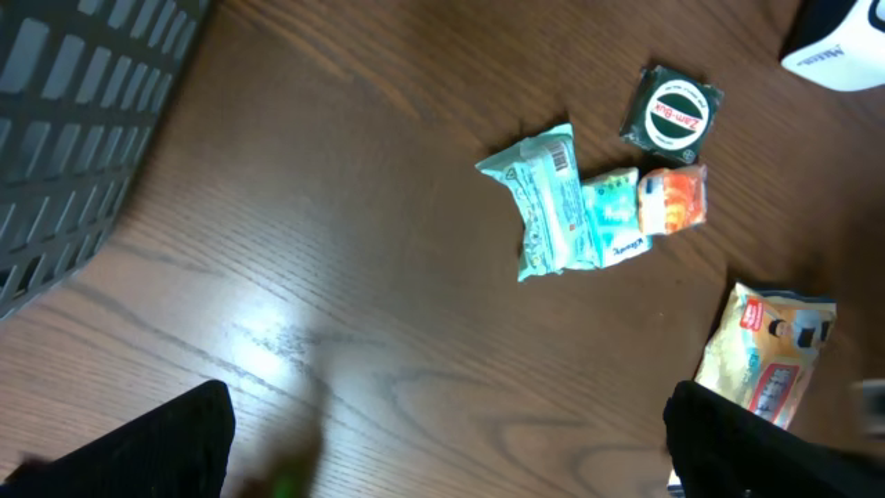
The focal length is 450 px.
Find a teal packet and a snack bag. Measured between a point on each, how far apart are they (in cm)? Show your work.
Teal packet: at (533, 166), depth ~ 34.5 cm
Snack bag: at (671, 187), depth ~ 35.6 cm
Offset across the image ~ 11.4 cm
Depth offset = 35.6 - 34.5 = 1.1 cm
Straight-line distance = sqrt(offset across the image**2 + depth offset**2) = sqrt(11.4**2 + 1.1**2) = 11.5 cm
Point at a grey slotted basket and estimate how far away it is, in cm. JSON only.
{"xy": [93, 53], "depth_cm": 20.0}
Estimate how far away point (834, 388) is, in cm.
49.6
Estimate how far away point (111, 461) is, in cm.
6.1
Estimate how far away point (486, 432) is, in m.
0.423
